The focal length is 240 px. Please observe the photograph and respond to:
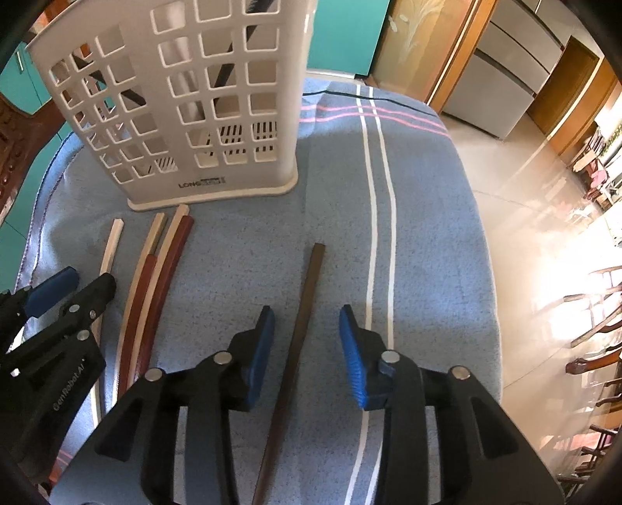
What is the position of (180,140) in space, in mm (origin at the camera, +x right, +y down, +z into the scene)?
(-68, -60, 105)

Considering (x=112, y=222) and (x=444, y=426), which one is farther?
(x=112, y=222)

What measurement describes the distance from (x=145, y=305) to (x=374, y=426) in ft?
0.489

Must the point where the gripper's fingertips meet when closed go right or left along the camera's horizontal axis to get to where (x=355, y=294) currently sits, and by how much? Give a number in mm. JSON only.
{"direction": "right", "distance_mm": 26}

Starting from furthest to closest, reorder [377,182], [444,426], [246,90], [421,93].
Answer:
[421,93]
[377,182]
[246,90]
[444,426]

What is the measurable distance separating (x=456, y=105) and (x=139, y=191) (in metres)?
1.535

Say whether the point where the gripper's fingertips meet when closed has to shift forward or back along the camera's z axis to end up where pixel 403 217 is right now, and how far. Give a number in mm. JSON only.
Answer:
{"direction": "forward", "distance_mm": 23}

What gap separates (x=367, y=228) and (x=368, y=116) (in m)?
0.115

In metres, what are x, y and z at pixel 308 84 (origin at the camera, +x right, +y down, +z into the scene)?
(0.001, -0.171, 0.198)

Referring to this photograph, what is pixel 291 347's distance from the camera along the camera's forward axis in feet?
0.394

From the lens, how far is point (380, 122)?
18.3cm

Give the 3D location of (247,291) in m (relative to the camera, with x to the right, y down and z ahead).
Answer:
(-0.034, 0.021, 0.131)

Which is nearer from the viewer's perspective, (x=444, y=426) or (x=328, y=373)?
(x=444, y=426)

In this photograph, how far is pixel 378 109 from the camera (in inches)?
7.50

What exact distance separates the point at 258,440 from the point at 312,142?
20.8 cm

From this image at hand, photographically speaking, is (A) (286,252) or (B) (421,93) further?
(B) (421,93)

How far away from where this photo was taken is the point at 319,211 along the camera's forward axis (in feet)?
0.505

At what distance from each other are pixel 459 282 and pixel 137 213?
23.4cm

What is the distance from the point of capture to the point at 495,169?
3.199 ft

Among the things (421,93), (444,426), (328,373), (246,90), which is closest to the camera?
(444,426)

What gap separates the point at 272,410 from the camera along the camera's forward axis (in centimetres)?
10.6

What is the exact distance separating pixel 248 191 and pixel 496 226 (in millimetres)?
1090

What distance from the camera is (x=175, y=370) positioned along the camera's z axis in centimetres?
10.8

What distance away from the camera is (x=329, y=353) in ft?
0.395

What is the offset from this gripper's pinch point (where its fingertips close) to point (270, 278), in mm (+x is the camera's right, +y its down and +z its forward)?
(-22, -22, 6)

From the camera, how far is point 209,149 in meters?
0.116

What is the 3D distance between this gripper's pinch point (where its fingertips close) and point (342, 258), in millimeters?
41
